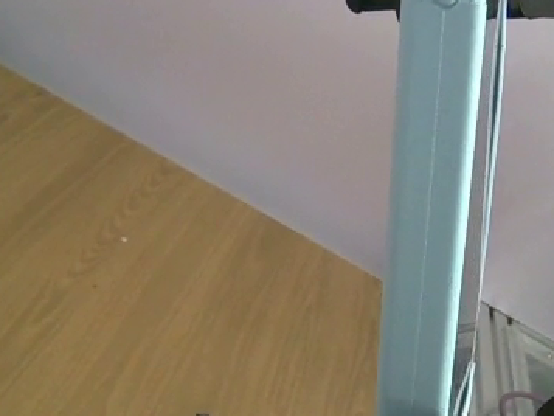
### what depth is the surface at (503, 145) at
In centimeters, please. Round it.
about 69 centimeters

### Is the surface at (328, 89) or the surface at (311, 371) the nearer one?
the surface at (311, 371)

### What's the distance from my viewpoint to the surface at (233, 398), in centimeters? Round it.
about 50 centimeters

### please estimate depth for the surface at (450, 253)
In centimeters, please. Round it.
about 9 centimeters

### The surface at (415, 255) vs the surface at (191, 328), which is nearer the lens?
the surface at (415, 255)

### Find the distance between the surface at (328, 89) and the surface at (311, 371). In centimeters, please. Round it.
about 32 centimeters

### Distance of the surface at (233, 398) relative to the surface at (191, 328), in centimeters? Round it.
about 7 centimeters

